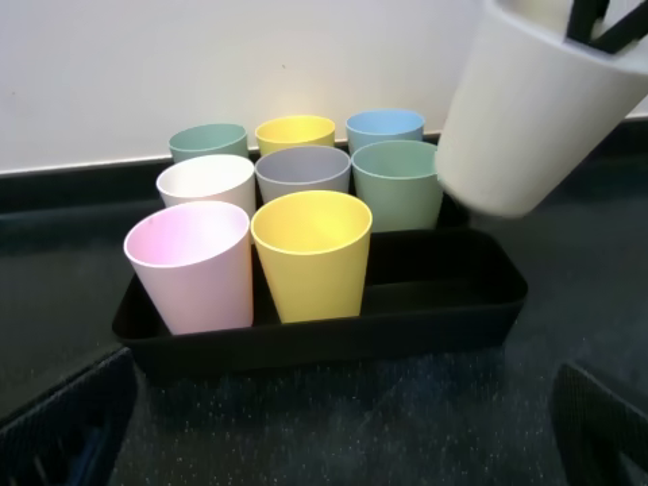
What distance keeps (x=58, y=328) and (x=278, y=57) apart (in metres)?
0.346

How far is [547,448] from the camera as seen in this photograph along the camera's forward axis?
0.787ft

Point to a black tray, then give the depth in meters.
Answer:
(478, 292), 0.353 meters

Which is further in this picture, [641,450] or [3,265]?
[3,265]

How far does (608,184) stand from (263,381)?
48.5cm

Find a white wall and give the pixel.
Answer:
(100, 68)

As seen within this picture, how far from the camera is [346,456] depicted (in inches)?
9.55

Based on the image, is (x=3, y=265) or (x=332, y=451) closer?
(x=332, y=451)

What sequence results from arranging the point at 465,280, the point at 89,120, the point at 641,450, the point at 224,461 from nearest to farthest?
the point at 641,450 → the point at 224,461 → the point at 465,280 → the point at 89,120

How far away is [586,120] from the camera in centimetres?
20.3

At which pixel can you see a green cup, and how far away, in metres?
[397,182], 0.350 metres

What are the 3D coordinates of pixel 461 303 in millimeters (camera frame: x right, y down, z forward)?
(108, 47, 344)

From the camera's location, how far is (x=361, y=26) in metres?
0.466

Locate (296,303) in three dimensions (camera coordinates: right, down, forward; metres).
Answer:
(-0.018, 0.039, 0.283)

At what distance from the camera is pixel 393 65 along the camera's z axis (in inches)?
19.30

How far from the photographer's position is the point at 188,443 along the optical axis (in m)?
0.256

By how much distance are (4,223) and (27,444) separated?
56.8 cm

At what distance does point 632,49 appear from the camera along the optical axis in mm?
203

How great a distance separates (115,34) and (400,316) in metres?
0.418

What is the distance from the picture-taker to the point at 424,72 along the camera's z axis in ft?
1.627

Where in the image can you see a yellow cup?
(312, 250)

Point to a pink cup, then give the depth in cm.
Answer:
(191, 263), 25.2 cm
